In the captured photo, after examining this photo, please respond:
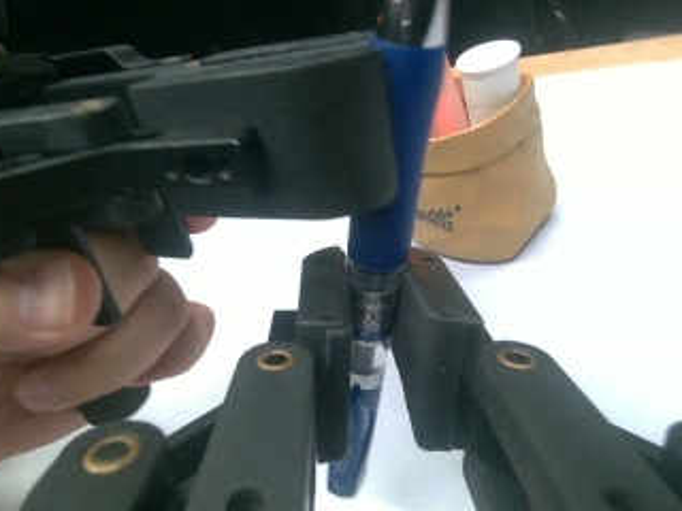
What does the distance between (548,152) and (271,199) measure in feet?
0.950

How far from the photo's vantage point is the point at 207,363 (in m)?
0.270

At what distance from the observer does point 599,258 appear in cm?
22.0

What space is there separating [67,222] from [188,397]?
203 millimetres

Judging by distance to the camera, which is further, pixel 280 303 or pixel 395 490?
pixel 280 303

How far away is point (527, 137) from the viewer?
0.213 metres

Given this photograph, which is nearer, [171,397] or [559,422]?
[559,422]

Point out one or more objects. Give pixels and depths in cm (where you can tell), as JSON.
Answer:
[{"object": "pen", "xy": [388, 213]}, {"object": "small tan pouch-shaped holder", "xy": [482, 182], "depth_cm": 21.5}, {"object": "white cylinder", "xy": [489, 73], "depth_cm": 19.7}]

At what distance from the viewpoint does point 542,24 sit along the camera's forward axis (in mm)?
1644

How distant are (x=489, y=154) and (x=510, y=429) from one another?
16.2 centimetres

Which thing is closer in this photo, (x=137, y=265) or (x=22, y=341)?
(x=22, y=341)

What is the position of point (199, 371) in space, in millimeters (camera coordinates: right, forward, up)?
(-83, 267, -68)

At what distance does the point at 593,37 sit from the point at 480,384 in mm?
2142

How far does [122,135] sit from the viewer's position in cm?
6.3

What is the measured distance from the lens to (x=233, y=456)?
5.5cm

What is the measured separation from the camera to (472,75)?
0.654 ft

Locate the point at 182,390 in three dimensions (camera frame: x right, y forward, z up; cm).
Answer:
(-9.1, 25.9, -7.7)

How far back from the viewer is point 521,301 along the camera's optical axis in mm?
218
